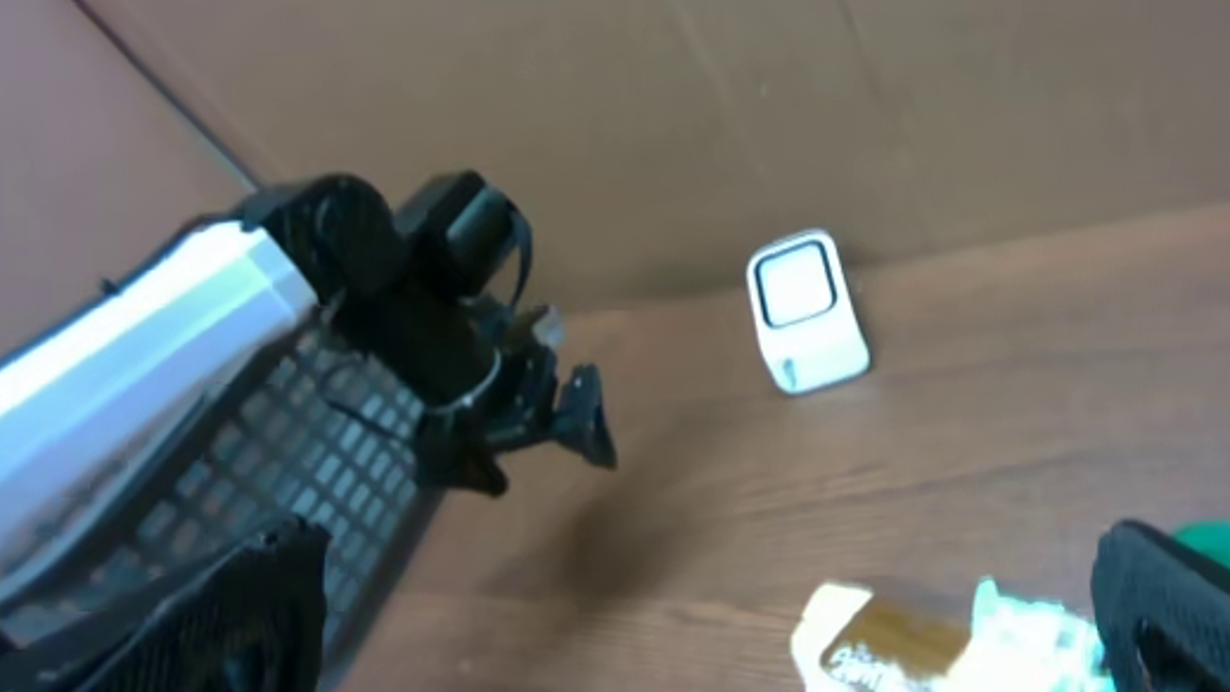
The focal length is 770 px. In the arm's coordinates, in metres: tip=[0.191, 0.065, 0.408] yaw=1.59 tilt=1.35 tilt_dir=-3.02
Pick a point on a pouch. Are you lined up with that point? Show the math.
Pouch: pixel (889, 657)
Going straight down, the gripper lands: below the image
Error right in the image: about -0.062 m
Error up in the image: about 0.155 m
Image right, in the arm's axes = (cos(yaw), sin(yaw)) = (cos(1.59), sin(1.59)) = (-0.019, 1.000)
Image up, in the arm's axes = (-sin(yaw), cos(yaw)) = (-1.000, -0.019)
Move = error right * image right + error up * image up = -0.062 * (-0.019, 1.000) + 0.155 * (-1.000, -0.019) = (-0.154, -0.065) m
Goal = tip + move = (0.191, 0.065) + (-0.154, -0.065) = (0.037, 0.000) m
Distance to move = sqrt((-0.154)^2 + (-0.065)^2) = 0.167 m
Lined up (within 0.02 m)? 0.167 >= 0.02, so no
